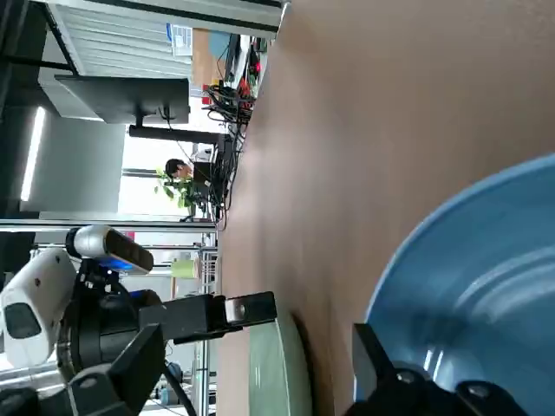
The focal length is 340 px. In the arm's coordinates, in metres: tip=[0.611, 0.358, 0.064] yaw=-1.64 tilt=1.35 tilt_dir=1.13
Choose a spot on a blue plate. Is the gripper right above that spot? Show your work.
Blue plate: at (461, 309)
Where the gripper would land: (394, 322)
Offset right in the picture ≈ 0.053 m
Offset up in the picture ≈ 0.009 m
Picture right, in the arm's axes = (cos(yaw), sin(yaw)) = (cos(-1.64), sin(-1.64)) = (-0.069, -0.998)
Picture up, in the arm's axes = (-sin(yaw), cos(yaw)) = (0.998, -0.069)
Move = offset right * picture right + offset up * picture up = 0.053 * (-0.069, -0.998) + 0.009 * (0.998, -0.069) = (0.005, -0.054) m
Target = tip + move = (0.611, 0.358) + (0.005, -0.054) = (0.616, 0.304) m
Length of the move = sqrt(0.005^2 + (-0.054)^2) = 0.054 m
Lined up (within 0.02 m)? 0.054 >= 0.02, so no
